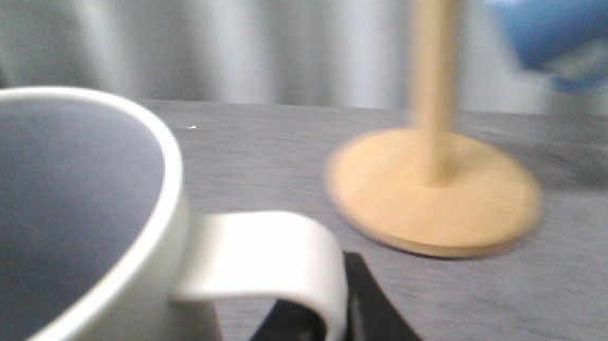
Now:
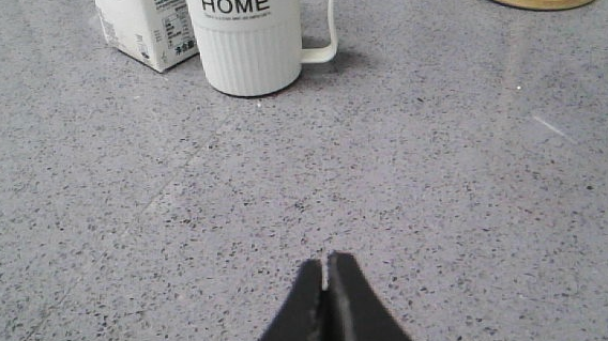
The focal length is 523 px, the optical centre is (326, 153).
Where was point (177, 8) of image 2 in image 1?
out of view
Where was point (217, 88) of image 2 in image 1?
out of view
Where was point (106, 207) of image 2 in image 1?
out of view
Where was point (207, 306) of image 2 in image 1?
out of view
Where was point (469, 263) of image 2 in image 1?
out of view
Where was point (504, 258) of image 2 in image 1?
out of view
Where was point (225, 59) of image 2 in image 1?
out of view
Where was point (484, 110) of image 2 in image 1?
out of view
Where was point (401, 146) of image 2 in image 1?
out of view
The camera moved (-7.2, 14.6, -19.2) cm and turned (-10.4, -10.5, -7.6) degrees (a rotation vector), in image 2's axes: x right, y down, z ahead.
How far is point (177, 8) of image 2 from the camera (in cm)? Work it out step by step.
In image 1: out of view, so can't triangulate
Estimated depth ≈ 39.8 cm
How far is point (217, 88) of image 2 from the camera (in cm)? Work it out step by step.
In image 1: out of view, so can't triangulate
Estimated depth ≈ 38.7 cm
